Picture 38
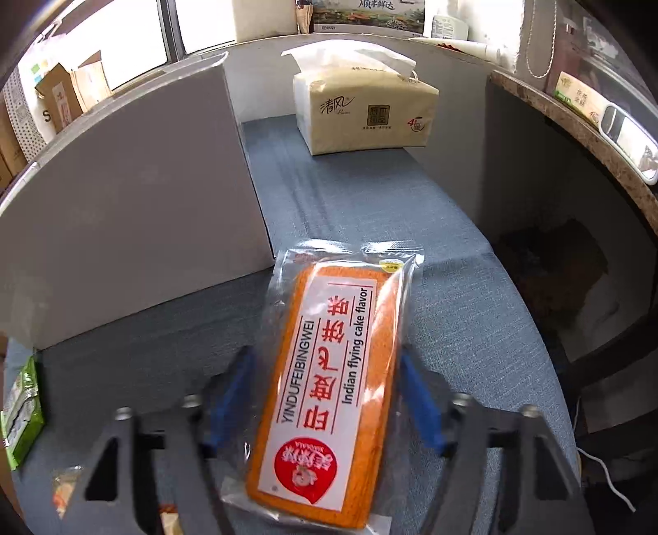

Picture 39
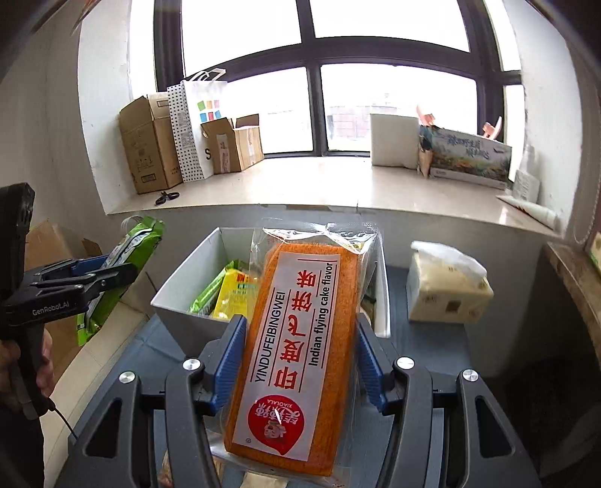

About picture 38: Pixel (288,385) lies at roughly 10.2 cm from the camera.
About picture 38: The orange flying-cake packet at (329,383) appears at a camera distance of 10.2 cm.
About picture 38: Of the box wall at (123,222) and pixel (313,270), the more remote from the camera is pixel (313,270).
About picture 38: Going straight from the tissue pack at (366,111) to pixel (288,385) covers 23.2 cm.
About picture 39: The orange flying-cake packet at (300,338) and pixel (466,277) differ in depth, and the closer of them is the orange flying-cake packet at (300,338).
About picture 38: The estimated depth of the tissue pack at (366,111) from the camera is 19.5 cm.
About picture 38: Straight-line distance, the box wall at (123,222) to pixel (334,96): 19.2 cm.
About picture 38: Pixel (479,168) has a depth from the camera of 45.9 cm.
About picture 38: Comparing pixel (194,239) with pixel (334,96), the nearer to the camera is pixel (194,239).
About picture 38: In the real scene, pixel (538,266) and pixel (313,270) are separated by 106.3 cm, point to point.
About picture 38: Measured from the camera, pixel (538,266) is 74.4 cm away.
